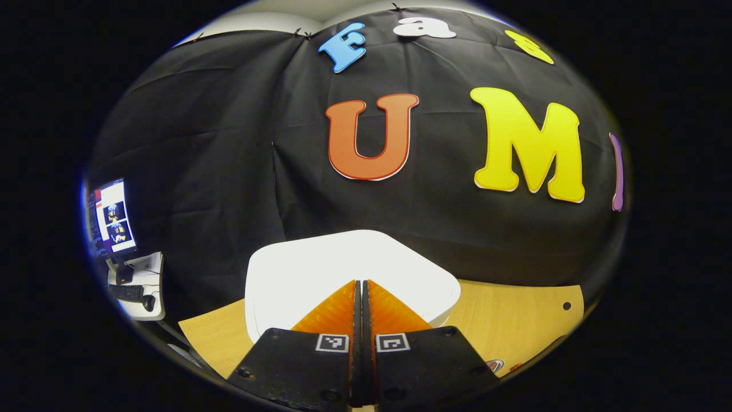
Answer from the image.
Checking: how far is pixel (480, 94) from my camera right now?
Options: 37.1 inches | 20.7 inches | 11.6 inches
11.6 inches
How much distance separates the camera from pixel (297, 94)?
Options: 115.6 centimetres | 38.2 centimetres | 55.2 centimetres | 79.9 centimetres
55.2 centimetres
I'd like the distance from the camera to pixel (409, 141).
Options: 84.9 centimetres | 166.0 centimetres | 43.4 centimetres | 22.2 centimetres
43.4 centimetres
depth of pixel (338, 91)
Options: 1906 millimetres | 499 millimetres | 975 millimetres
499 millimetres
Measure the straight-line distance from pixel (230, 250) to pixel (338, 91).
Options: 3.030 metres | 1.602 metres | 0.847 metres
0.847 metres
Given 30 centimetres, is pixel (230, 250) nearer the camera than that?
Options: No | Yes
No
